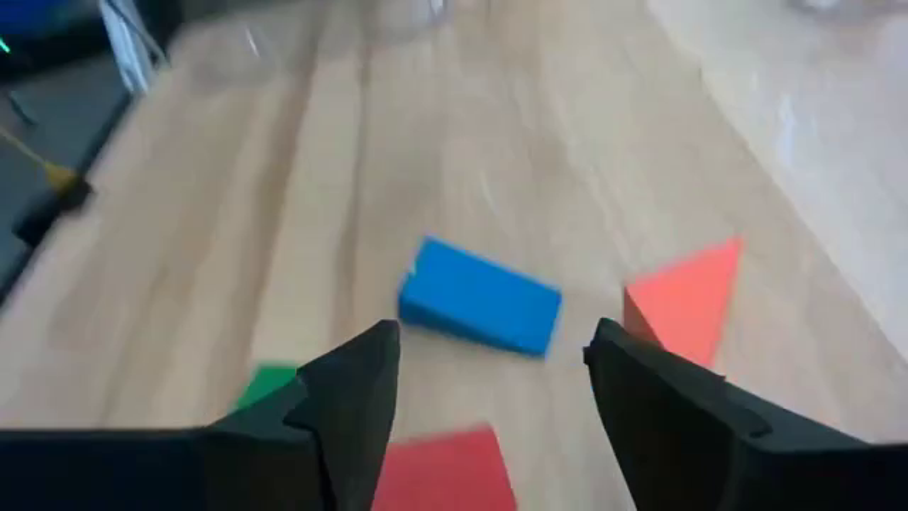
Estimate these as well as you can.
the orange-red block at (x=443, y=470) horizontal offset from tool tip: left: 1.5cm
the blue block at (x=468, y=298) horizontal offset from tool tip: left: 0.6cm
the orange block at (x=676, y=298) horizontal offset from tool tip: right: 5.8cm
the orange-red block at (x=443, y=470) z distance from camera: 13.9cm
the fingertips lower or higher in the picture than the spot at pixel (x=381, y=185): lower
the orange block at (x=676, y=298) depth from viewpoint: 14.4cm
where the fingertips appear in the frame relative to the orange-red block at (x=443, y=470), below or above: above
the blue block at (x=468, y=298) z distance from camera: 17.2cm
